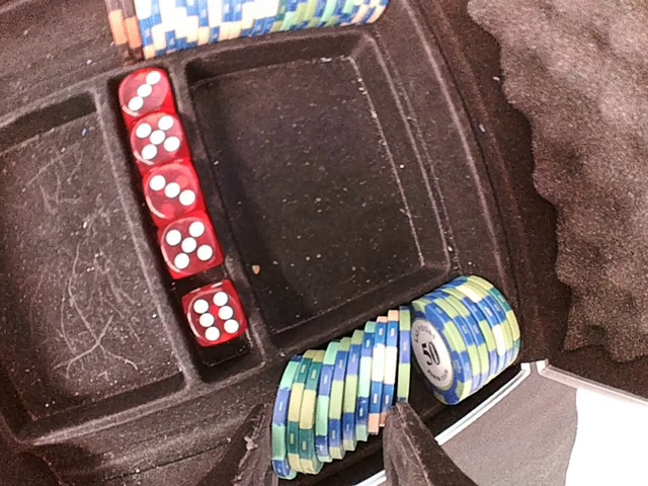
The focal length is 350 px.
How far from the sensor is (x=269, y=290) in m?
0.112

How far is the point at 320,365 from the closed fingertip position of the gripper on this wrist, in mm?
17

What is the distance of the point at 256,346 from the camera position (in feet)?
0.321

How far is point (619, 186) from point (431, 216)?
67 millimetres

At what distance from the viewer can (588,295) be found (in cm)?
9.9

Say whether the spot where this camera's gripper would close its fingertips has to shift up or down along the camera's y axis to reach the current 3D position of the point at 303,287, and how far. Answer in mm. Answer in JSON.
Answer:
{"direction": "up", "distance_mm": 37}

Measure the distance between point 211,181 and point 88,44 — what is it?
0.234ft

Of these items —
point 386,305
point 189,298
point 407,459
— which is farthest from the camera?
point 386,305

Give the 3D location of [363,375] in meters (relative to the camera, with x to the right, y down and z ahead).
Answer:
(0.010, 0.036, 0.089)

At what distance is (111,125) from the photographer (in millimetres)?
84

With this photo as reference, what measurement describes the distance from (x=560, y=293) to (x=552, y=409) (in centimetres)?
12.2

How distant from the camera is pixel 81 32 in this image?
0.085 metres

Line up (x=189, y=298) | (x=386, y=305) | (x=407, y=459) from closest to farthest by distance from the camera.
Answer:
(x=407, y=459)
(x=189, y=298)
(x=386, y=305)

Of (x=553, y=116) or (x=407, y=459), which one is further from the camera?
(x=553, y=116)

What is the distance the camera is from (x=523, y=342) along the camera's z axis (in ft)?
0.364

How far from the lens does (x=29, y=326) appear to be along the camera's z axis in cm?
8.3

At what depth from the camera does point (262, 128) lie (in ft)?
0.366

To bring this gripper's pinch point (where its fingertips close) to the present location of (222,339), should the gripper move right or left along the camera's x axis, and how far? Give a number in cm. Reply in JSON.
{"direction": "left", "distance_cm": 3.1}

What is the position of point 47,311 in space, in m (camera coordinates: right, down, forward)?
(-0.091, 0.023, 0.086)

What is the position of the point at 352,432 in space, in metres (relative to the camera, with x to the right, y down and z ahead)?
(0.007, 0.052, 0.084)

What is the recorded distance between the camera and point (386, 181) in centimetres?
12.6

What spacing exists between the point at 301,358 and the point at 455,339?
1.82 inches

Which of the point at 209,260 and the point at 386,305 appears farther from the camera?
the point at 386,305

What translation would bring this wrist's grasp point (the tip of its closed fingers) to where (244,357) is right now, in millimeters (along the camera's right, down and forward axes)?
(-26, -17, 4)

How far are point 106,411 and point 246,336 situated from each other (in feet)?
0.174

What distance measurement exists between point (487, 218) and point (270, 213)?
7.1 cm
